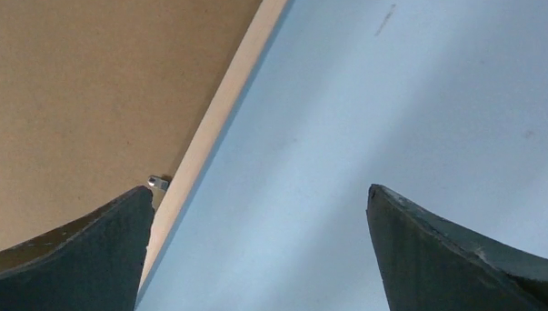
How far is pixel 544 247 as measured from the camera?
31.5 centimetres

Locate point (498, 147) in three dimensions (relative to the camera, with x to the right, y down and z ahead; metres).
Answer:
(0.168, -0.006, 0.298)

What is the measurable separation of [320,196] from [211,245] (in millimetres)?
92

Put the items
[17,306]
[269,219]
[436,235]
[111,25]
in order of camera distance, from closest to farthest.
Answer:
[17,306] → [436,235] → [111,25] → [269,219]

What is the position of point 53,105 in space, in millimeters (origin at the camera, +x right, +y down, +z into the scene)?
(-156, -36, 269)

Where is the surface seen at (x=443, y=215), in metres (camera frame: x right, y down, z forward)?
(0.131, 0.046, 0.306)

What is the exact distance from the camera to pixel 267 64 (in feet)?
0.90

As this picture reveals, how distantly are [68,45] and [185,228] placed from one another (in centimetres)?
15.5

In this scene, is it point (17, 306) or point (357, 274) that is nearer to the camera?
point (17, 306)

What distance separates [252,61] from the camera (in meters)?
0.27

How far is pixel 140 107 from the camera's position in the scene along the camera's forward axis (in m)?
0.27

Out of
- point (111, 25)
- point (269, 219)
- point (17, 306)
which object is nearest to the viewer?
point (17, 306)

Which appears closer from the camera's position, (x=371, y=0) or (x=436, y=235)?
(x=436, y=235)

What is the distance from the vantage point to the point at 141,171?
0.923 ft

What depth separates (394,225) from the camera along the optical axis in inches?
4.75

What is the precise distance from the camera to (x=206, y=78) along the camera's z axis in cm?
27.4

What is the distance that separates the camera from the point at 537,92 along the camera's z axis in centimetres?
29.1

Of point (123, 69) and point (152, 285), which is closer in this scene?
point (123, 69)

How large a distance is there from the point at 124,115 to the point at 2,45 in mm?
95

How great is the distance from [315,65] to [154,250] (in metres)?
0.18

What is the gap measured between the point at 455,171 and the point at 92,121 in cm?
27.0

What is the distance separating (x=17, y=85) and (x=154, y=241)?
147 mm

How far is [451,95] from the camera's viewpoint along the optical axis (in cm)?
28.8
